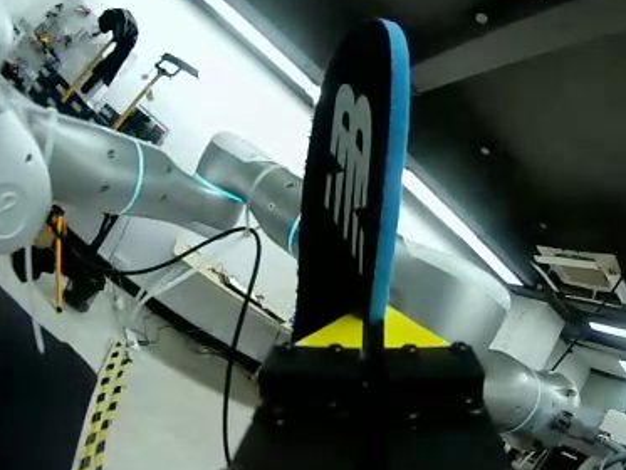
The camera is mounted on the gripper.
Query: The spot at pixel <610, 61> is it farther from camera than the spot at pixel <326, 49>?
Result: no
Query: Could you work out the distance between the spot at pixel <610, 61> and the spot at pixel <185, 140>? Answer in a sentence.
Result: The Euclidean distance from the spot at pixel <610, 61> to the spot at pixel <185, 140> measures 340 cm.
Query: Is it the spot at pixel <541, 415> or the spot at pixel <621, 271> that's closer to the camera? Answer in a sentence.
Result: Between the spot at pixel <541, 415> and the spot at pixel <621, 271>, the one that comes first in depth is the spot at pixel <541, 415>.
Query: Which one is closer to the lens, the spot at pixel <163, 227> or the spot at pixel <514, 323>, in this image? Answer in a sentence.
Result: Of the spot at pixel <163, 227> and the spot at pixel <514, 323>, the shallower in depth is the spot at pixel <163, 227>.
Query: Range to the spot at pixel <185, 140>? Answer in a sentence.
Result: Looking through the camera, the spot at pixel <185, 140> is about 290 cm away.
